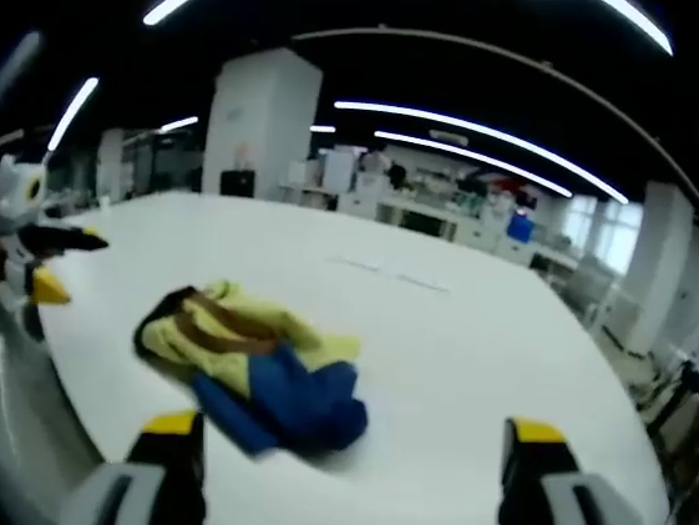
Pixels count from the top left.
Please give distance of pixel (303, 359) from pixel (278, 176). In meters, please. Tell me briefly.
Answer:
As the crow flies, pixel (303, 359) to pixel (278, 176) is 3.15 m.
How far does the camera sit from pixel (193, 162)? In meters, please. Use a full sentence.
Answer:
As far as I can tell, pixel (193, 162) is 4.18 m from the camera.
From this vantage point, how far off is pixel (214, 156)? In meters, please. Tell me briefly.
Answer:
The depth at pixel (214, 156) is 2.76 m.
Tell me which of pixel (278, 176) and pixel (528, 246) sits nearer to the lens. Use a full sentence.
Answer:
Pixel (278, 176) and pixel (528, 246) differ in depth, and the closer of them is pixel (528, 246).
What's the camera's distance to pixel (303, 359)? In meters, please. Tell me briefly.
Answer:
Along the camera's viewing axis, pixel (303, 359) is 0.23 m out.
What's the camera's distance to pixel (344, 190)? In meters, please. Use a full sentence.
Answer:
The distance from the camera to pixel (344, 190) comes out to 2.64 m.
